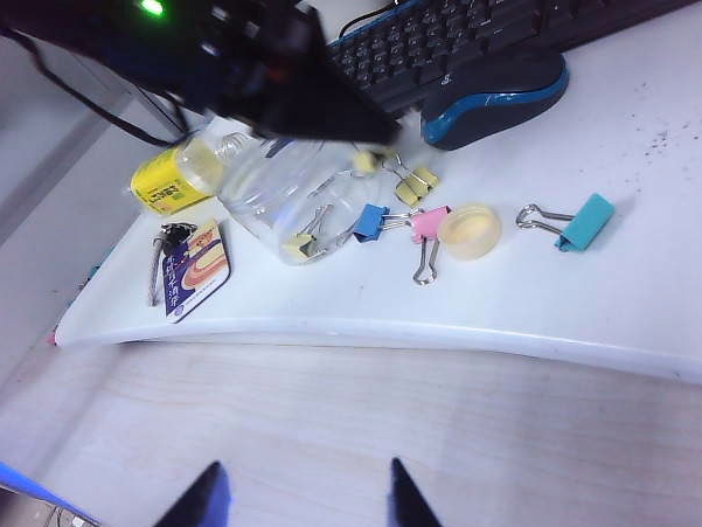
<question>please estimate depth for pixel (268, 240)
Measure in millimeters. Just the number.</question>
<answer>402</answer>
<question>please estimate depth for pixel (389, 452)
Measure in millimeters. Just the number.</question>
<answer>308</answer>
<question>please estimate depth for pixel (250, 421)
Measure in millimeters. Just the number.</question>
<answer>406</answer>
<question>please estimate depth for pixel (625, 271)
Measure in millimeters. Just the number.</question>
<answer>221</answer>
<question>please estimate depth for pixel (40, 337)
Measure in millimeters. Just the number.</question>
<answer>821</answer>
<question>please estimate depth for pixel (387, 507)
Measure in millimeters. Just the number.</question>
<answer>286</answer>
